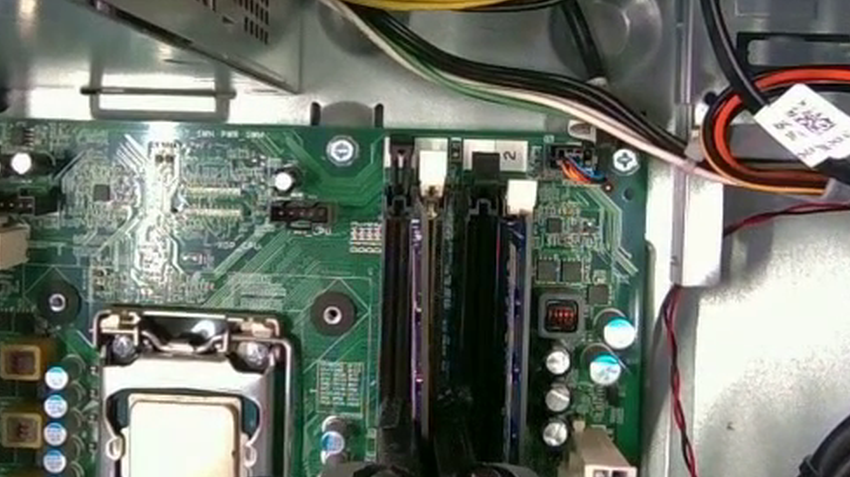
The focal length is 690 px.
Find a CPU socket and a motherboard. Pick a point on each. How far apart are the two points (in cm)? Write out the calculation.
CPU socket: pixel (197, 415), depth: about 17.8 cm
Motherboard: pixel (93, 324), depth: about 18.6 cm
Gap across the image: about 3.7 cm
Depth gap = 18.6 - 17.8 = 0.8 cm
Distance = sqrt(gap across the image^2 + depth gap^2) = sqrt(3.7^2 + 0.8^2) = 3.8 cm
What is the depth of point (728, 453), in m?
0.190
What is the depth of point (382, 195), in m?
0.180
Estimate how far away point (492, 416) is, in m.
0.163
